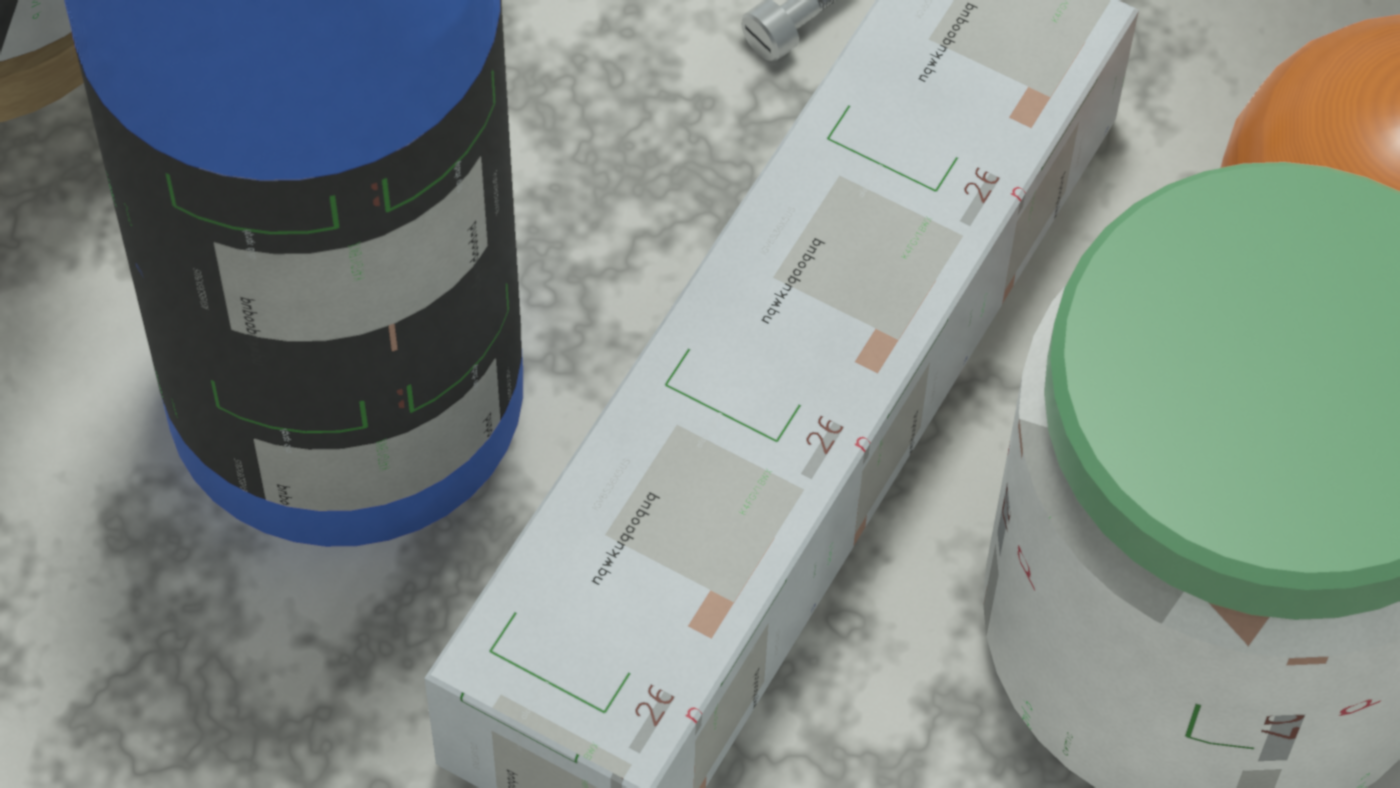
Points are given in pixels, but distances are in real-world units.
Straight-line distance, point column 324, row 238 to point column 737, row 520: 10cm.
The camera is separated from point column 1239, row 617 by 57cm.
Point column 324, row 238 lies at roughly 57cm from the camera.
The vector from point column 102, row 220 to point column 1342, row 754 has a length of 26cm.
